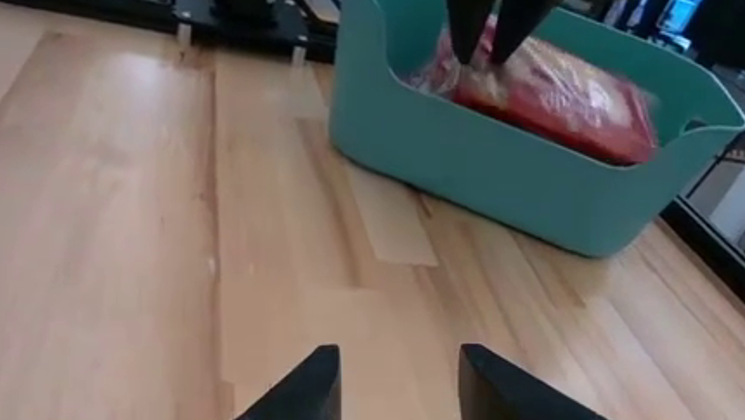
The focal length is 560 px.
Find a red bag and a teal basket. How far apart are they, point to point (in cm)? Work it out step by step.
Red bag: at (551, 94), depth ~ 35.9 cm
Teal basket: at (570, 198), depth ~ 36.6 cm
Offset across the image ~ 6.8 cm
Depth offset = 36.6 - 35.9 = 0.7 cm
Distance = sqrt(offset across the image**2 + depth offset**2) = sqrt(6.8**2 + 0.7**2) = 6.8 cm
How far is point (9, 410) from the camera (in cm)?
20.6
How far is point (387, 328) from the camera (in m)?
0.29
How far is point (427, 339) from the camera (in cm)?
29.5
